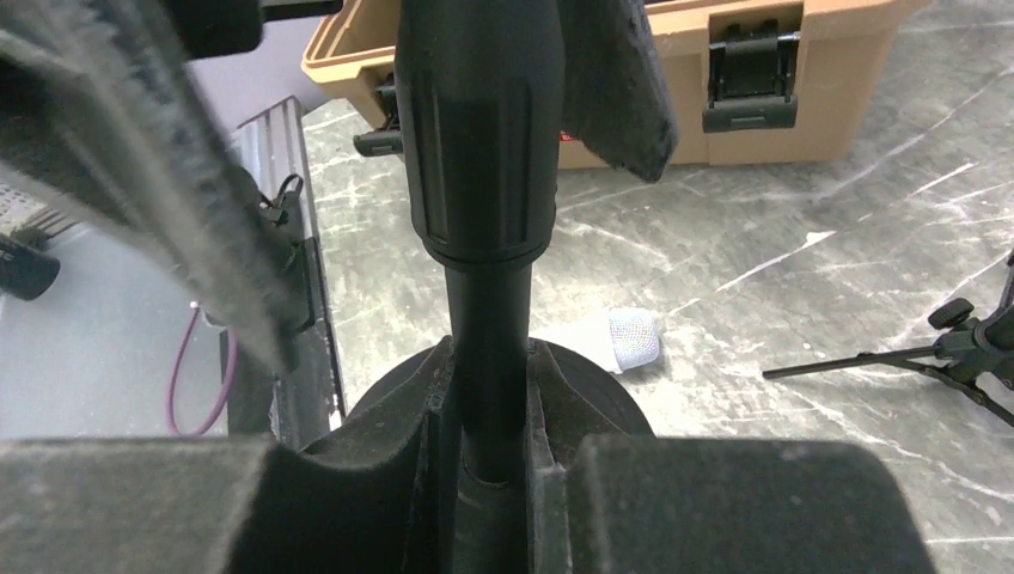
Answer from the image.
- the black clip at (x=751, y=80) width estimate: 0.050 m
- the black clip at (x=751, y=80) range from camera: 0.325 m
